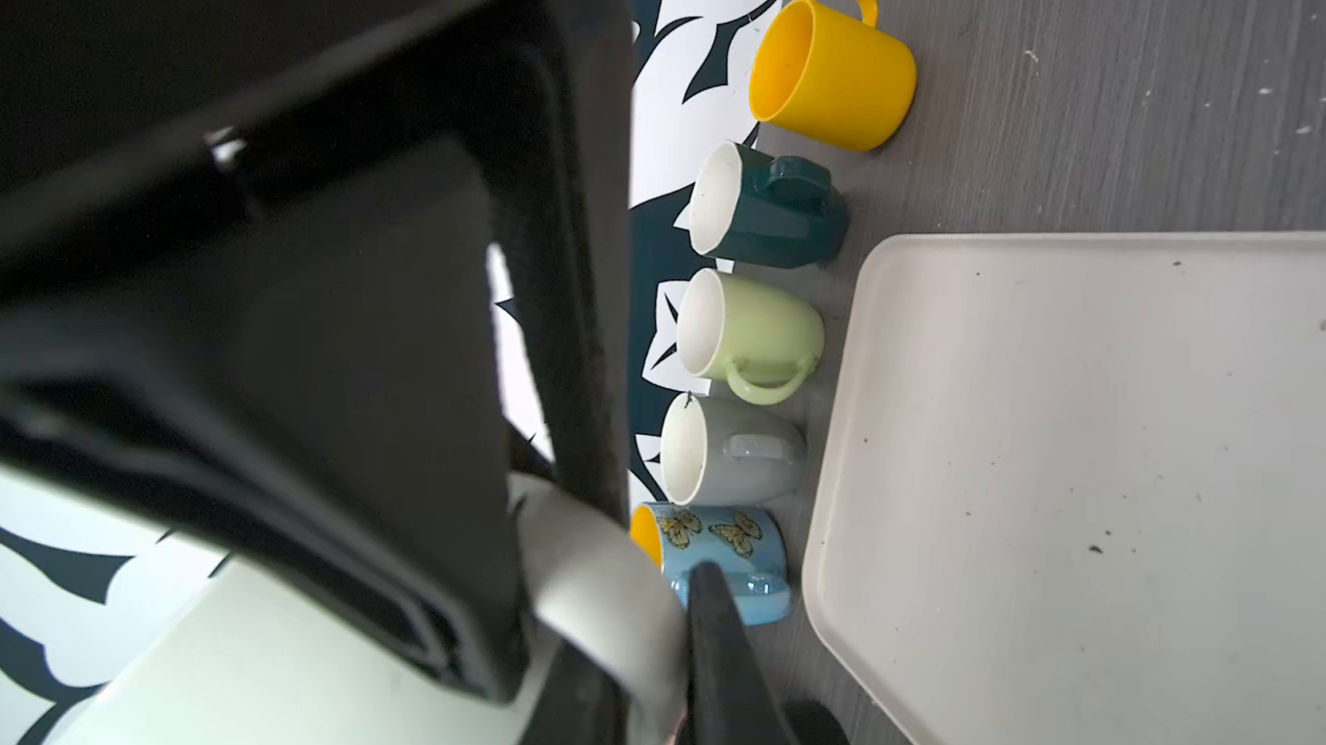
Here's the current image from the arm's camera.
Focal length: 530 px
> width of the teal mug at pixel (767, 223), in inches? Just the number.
3.1
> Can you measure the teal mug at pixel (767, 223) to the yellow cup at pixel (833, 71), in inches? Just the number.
4.2
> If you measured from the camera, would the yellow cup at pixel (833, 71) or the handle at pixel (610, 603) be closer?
handle
